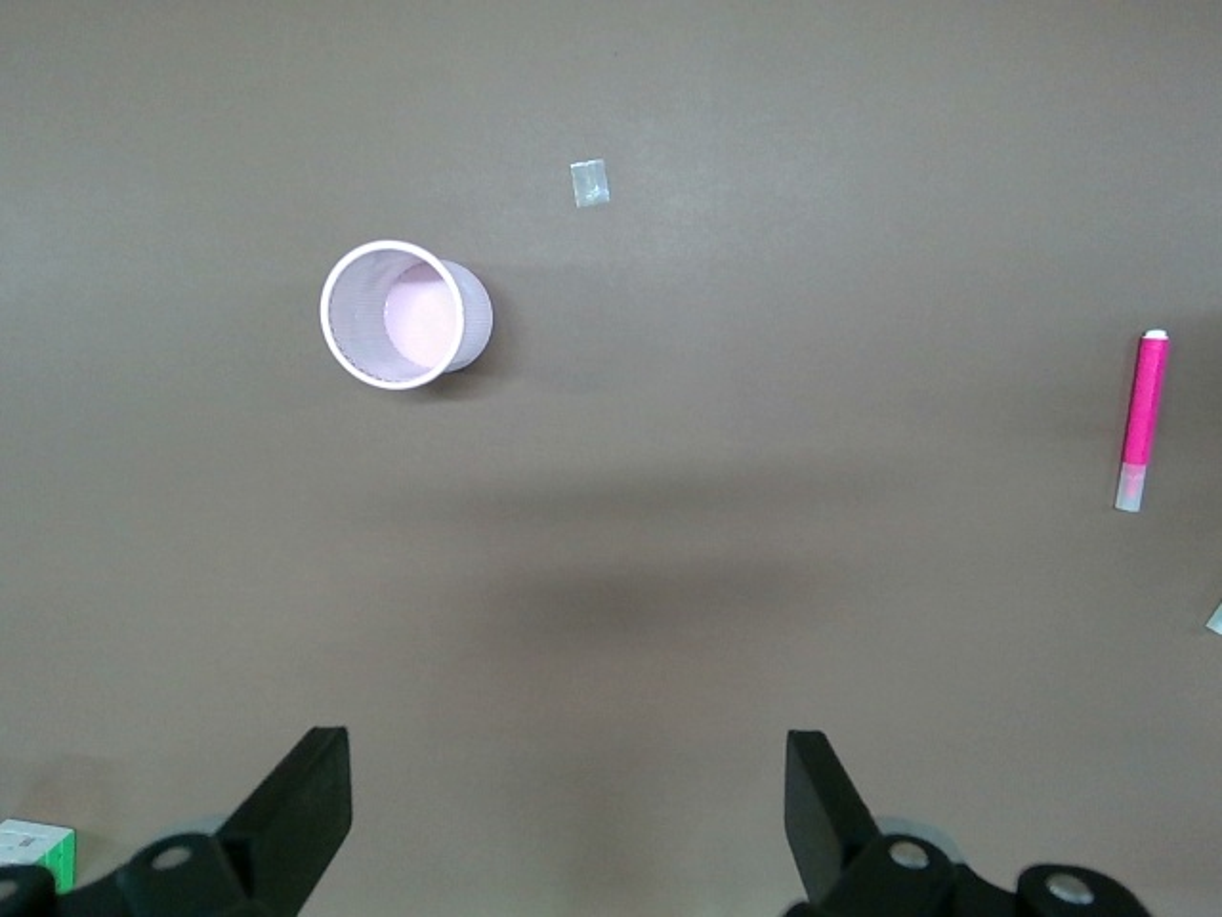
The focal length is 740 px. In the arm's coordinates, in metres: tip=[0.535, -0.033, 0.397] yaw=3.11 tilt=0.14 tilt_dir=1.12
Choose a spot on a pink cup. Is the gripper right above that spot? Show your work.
Pink cup: at (401, 316)
Where the gripper would land: (633, 432)
Gap right in the image ≈ -0.167 m
Gap up in the image ≈ 0.089 m
Image right, in the arm's axes = (cos(yaw), sin(yaw)) = (cos(3.11), sin(3.11)) = (-1.000, 0.032)
Image up, in the arm's axes = (-sin(yaw), cos(yaw)) = (-0.032, -1.000)
Move = gap right × image right + gap up × image up = -0.167 × (-1.000, 0.032) + 0.089 × (-0.032, -1.000) = (0.164, -0.094) m
New position = tip + move = (0.535, -0.033) + (0.164, -0.094) = (0.699, -0.127) m
Length of the move = √(0.164² + (-0.094)²) = 0.189 m
Lined up (within 0.02 m)? 0.189 ≥ 0.02, so no
